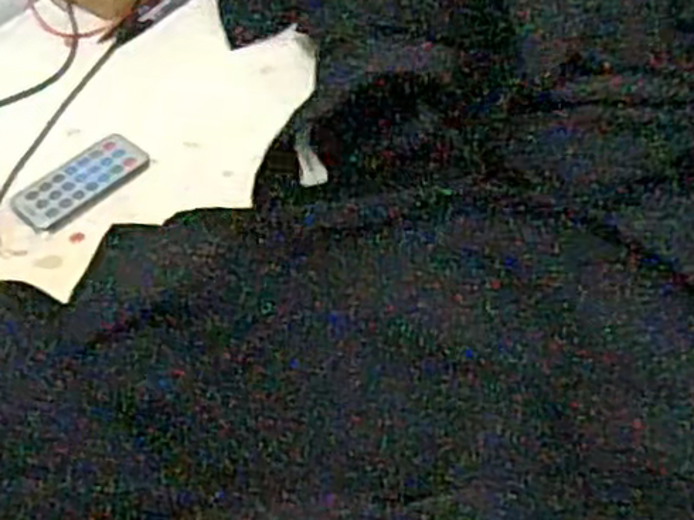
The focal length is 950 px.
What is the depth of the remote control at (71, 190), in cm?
60.9
